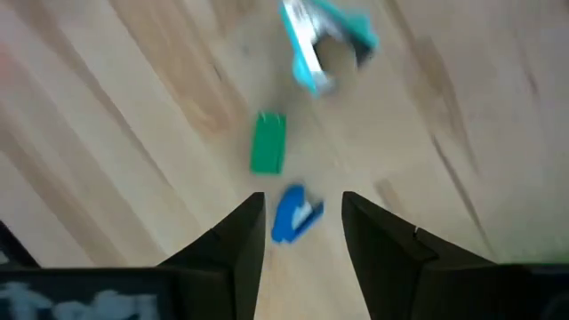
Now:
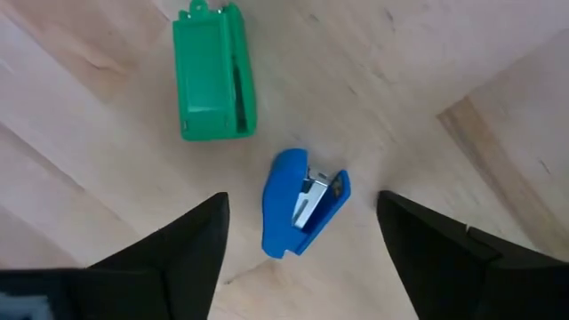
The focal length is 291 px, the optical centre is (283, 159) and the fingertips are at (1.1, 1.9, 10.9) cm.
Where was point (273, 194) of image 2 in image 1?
[283, 207]
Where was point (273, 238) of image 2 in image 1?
[279, 231]
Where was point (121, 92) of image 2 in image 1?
[215, 138]
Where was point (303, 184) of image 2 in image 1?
[299, 203]
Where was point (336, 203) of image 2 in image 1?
[315, 218]
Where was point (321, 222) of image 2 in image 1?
[305, 228]
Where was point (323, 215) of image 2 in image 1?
[307, 225]
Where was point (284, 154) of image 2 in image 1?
[292, 189]
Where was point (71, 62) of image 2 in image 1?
[192, 116]
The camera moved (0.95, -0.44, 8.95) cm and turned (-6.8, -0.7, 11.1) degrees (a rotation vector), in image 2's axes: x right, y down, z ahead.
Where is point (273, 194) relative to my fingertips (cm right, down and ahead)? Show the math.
Same point in image 1: (283, 207)
Lens distortion: small
Corrected for the turn = (283, 207) rotated by (6.8, 0.7, -11.1) degrees = (292, 171)
Parallax in y = 171 - 194 = -23 px
Pixels from centre = 171 - 159 = 12 px
Depth = (focal length · move down - pixels from centre · move ahead) / parallax = (291 · (-0.44) - 12 · 8.95) / (-23) = (-128.04 - 107.4) / (-23) = -235.44 / (-23) = 10.2 cm
Right of the camera = (x - centre x) · depth / focal length = (273 - 283) · 10.2 / 291 = -0.4 cm
Down from the camera = (y - centre y) · depth / focal length = (194 - 159) · 10.2 / 291 = 1.2 cm
From the fingertips = (right, down, depth) - fingertips = (-0.4, 1.2, 10.2) - (1.1, 1.9, 10.9) = (-1.5, -0.7, -0.7) cm
Between the fingers? yes
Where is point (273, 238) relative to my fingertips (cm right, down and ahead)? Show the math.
Same point in image 1: (279, 231)
Lens distortion: small
Corrected for the turn = (279, 231) rotated by (6.8, 0.7, -11.1) degrees = (293, 195)
Parallax in y = 195 - 238 = -43 px
Pixels from centre = 195 - 159 = 36 px
Depth = (focal length · move down - pixels from centre · move ahead) / parallax = (291 · (-0.44) - 36 · 8.95) / (-43) = (-128.04 - 322.2) / (-43) = -450.24 / (-43) = 10.5 cm
Right of the camera = (x - centre x) · depth / focal length = (273 - 283) · 10.5 / 291 = -0.4 cm
Down from the camera = (y - centre y) · depth / focal length = (238 - 159) · 10.5 / 291 = 2.9 cm
From the fingertips = (right, down, depth) - fingertips = (-0.4, 2.9, 10.5) - (1.1, 1.9, 10.9) = (-1.5, 1.0, -0.4) cm
Between the fingers? yes
